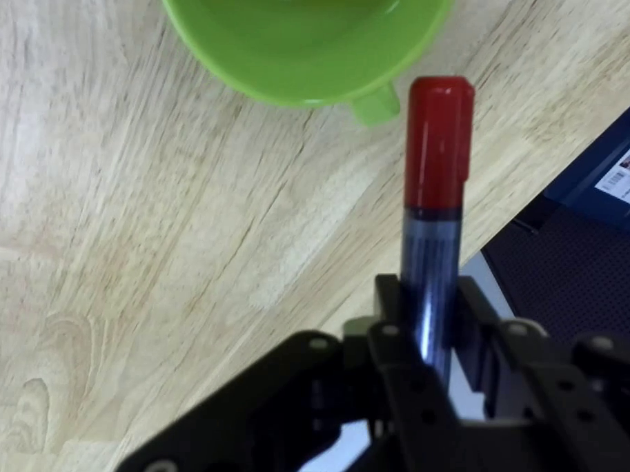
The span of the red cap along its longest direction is 37 millimetres.
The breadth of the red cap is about 18 millimetres.
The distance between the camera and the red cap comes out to 143 millimetres.
